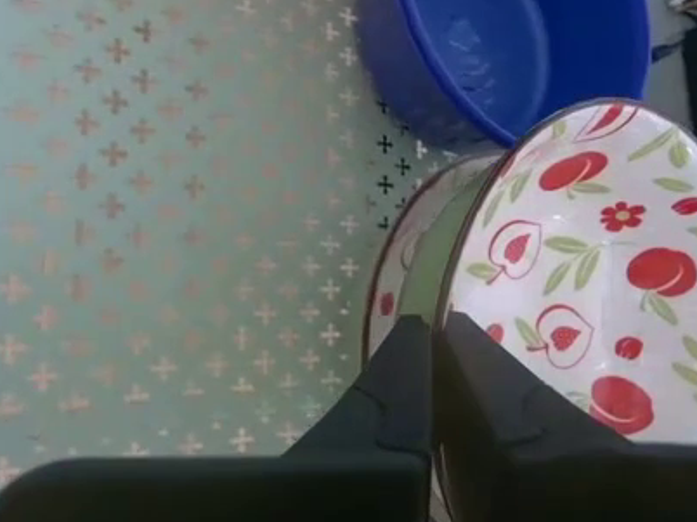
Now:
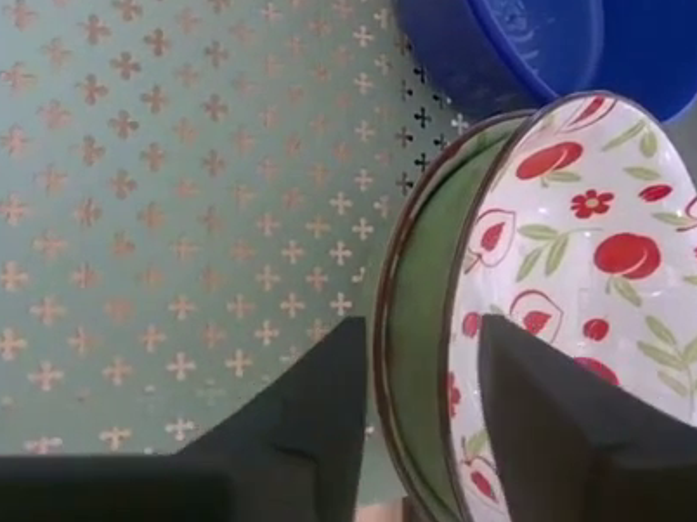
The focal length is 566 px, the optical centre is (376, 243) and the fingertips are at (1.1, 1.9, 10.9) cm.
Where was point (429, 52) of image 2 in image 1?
[390, 87]
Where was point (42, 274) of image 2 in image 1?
[40, 286]
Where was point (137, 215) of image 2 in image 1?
[126, 234]
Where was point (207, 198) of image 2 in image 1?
[188, 218]
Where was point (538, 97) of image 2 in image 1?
[480, 126]
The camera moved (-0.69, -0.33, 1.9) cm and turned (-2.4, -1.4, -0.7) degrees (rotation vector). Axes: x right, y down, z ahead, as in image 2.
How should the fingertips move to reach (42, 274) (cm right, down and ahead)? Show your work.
Same point in image 1: (40, 286)
Lens distortion: small
Without the rotation = (40, 286) rotated by (2.4, 1.4, 0.7) degrees = (59, 258)
Parallax in x = 59 − 42 = 17 px
Pixels from centre = 59 − 376 = -317 px
Depth = (focal length × move right − pixels from centre × move ahead) / parallax = (566 × (-0.69) − (-317) × 1.9) / 17 = (-390.54 − (-602.3)) / 17 = 211.76 / 17 = 12.5 cm
Right of the camera = (x − centre x) × depth / focal length = (42 − 376) × 12.5 / 566 = -7.4 cm
Down from the camera = (y − centre y) × depth / focal length = (274 − 243) × 12.5 / 566 = 0.7 cm
Offset = (right, down, depth) − fingertips = (-7.4, 0.7, 12.5) − (1.1, 1.9, 10.9) = (-8.5, -1.2, 1.6) cm
Between the fingers? no
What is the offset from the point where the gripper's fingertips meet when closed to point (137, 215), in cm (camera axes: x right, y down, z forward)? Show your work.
Same point in image 1: (126, 234)
Lens distortion: small
Without the rotation = (126, 234) rotated by (2.4, 1.4, 0.7) degrees = (142, 208)
Parallax in y = 208 − 215 = -7 px, too small to triangulate
Depth by eye ≈ 14.4 cm
Right of the camera = (x − centre x) × depth / focal length = (137 − 376) × 14.4 / 566 = -6.1 cm
Down from the camera = (y − centre y) × depth / focal length = (215 − 243) × 14.4 / 566 = -0.7 cm
Offset = (right, down, depth) − fingertips = (-6.1, -0.7, 14.4) − (1.1, 1.9, 10.9) = (-7.2, -2.6, 3.5) cm
Between the fingers? no
